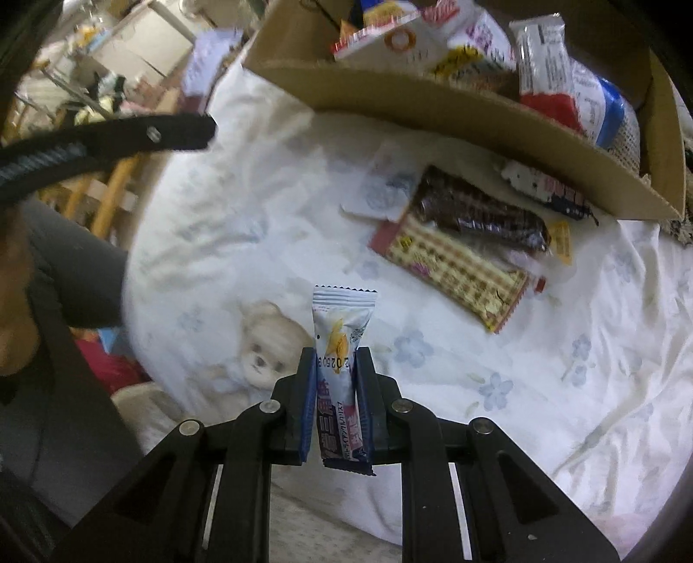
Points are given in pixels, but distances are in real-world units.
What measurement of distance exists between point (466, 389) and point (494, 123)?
0.490ft

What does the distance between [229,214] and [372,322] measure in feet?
0.48

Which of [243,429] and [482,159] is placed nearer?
[243,429]

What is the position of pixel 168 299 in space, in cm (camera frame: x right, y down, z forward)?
(-15.1, 1.0, 20.7)

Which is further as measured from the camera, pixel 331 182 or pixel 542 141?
pixel 331 182

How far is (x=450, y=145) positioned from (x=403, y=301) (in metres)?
0.12

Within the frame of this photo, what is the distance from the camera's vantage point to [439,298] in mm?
151

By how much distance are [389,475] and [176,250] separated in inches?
9.91

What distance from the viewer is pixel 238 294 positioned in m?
0.19

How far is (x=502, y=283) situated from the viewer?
13.2cm

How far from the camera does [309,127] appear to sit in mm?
195

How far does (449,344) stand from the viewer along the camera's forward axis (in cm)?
14.4

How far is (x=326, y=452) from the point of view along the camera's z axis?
0.10 m

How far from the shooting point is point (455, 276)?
143mm

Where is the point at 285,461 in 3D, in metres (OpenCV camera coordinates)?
(-0.014, 0.050, 0.064)

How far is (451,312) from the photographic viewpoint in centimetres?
14.7

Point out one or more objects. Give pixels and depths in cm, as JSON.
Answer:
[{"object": "white-and-blue snack bar", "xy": [342, 338], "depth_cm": 11.0}, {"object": "dark cookie pack", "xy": [477, 217], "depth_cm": 13.9}, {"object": "checked packet", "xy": [455, 264], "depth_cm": 14.3}]

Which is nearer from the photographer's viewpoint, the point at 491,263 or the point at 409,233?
the point at 491,263
